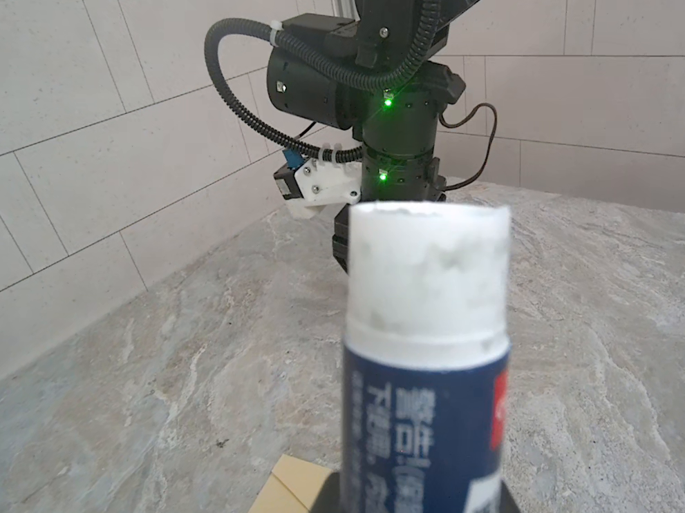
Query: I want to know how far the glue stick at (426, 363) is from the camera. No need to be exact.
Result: 2 inches
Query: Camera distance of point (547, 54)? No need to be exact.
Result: 24 inches
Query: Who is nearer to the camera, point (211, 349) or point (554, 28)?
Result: point (211, 349)
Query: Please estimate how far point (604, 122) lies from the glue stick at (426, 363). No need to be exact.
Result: 27 inches
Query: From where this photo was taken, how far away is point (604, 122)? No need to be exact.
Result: 24 inches
